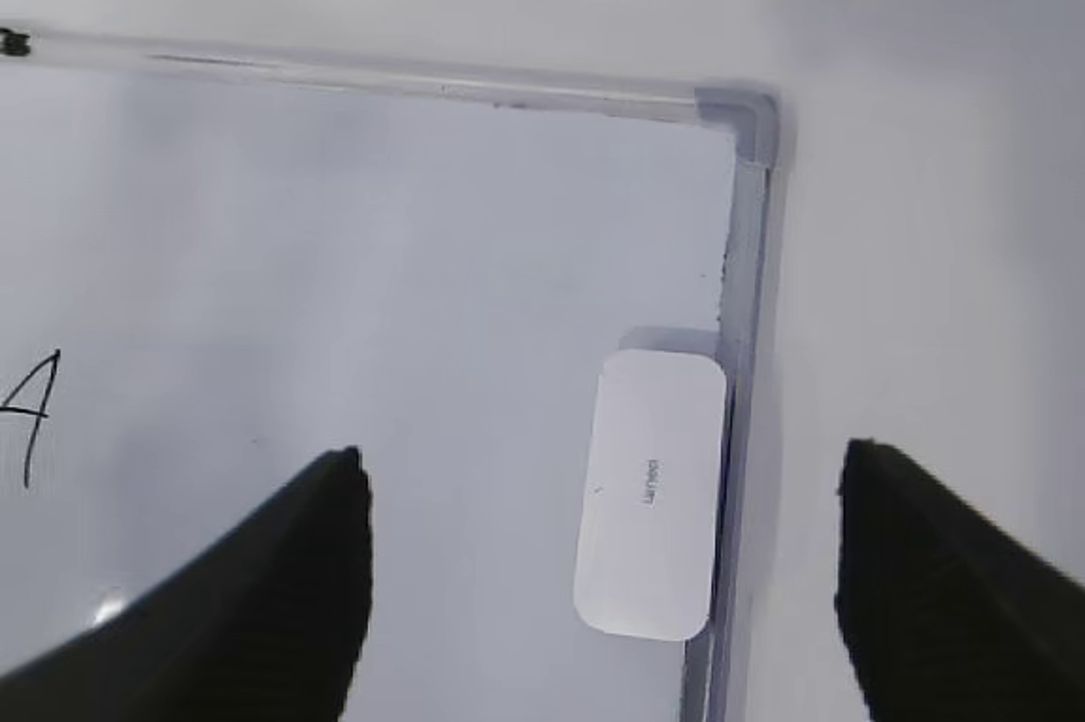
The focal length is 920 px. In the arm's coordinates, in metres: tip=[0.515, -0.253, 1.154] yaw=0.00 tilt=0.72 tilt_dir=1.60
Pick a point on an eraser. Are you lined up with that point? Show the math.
Eraser: at (651, 492)
Going straight down, the gripper lands at: (605, 562)
Gap right in the image ≈ 0.022 m
Gap up in the image ≈ 0.030 m
Image right, in the arm's axes = (cos(yaw), sin(yaw)) = (cos(0.00), sin(0.00)) = (1.000, 0.000)
Image up, in the arm's axes = (-sin(yaw), cos(yaw)) = (0.000, 1.000)
Move = gap right × image right + gap up × image up = 0.022 × (1.000, 0.000) + 0.030 × (0.000, 1.000) = (0.022, 0.030) m
New position = tip + move = (0.515, -0.253) + (0.022, 0.030) = (0.537, -0.223) m
Distance to move = √(0.022² + 0.030²) = 0.037 m
Lined up (within 0.02 m)? 0.037 ≥ 0.02, so no
